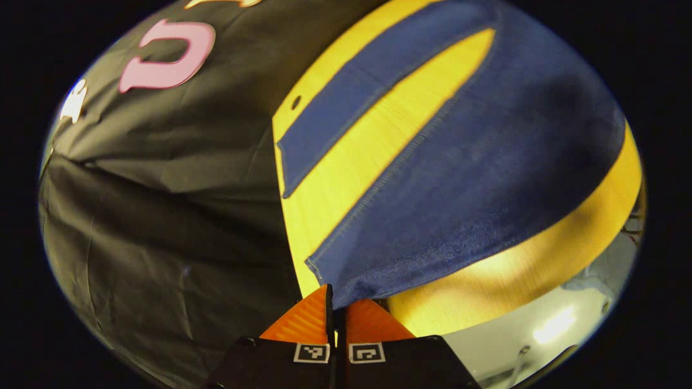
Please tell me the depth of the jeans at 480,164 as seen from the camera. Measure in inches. Roughly 5.9 in from the viewpoint.
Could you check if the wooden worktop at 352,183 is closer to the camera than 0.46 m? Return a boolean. true
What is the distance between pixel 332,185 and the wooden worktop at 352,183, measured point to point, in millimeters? Looks like 44 mm.
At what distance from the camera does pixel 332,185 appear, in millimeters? That's 302 mm.
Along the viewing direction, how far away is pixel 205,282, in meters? The camera is 0.448 m from pixel 205,282.
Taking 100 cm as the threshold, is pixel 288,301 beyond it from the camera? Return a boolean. false
